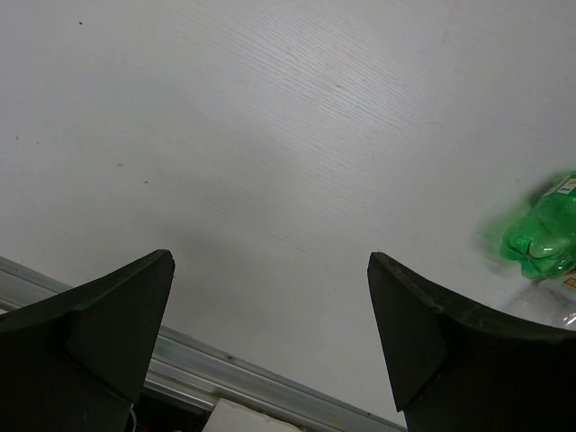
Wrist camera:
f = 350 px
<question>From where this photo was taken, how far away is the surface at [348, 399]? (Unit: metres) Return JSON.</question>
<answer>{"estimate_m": 0.399}</answer>
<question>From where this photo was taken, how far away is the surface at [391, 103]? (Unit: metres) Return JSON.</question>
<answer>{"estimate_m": 0.337}</answer>
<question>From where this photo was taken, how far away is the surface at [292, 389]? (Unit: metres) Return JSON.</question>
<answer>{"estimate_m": 0.392}</answer>
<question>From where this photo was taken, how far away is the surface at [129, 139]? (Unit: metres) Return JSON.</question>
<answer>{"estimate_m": 0.326}</answer>
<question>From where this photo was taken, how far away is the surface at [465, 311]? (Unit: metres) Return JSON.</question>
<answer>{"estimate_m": 0.083}</answer>
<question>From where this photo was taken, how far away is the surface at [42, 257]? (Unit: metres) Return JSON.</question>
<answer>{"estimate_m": 0.342}</answer>
